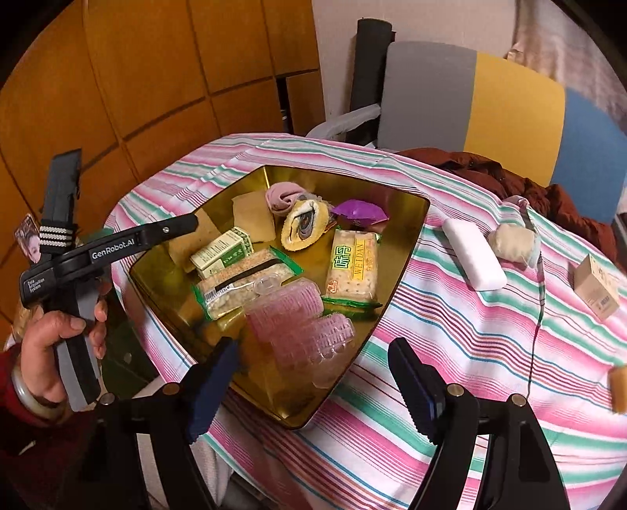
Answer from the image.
Q1. Give the pixel coordinates of a gold tin tray. It may not be in the frame, in which case answer 'missing'.
A1. (408, 220)

Q2. Where in the image do you see the purple wrapper, and how far from the camera (in centimetres)? It may not be in the frame, in which case answer 'missing'.
A2. (361, 212), 27.4 centimetres

Q3. Where in the image do you see the striped tablecloth, and how far from the camera (in centimetres)? It may not be in the frame, in which case answer 'missing'.
A3. (451, 353), 18.7 centimetres

Q4. Tell me the distance between the camera and the beige cloth ball. Answer in centimetres. It may not be in the frame, in which case answer 'missing'.
A4. 22.0 centimetres

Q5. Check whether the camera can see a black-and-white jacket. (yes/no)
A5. no

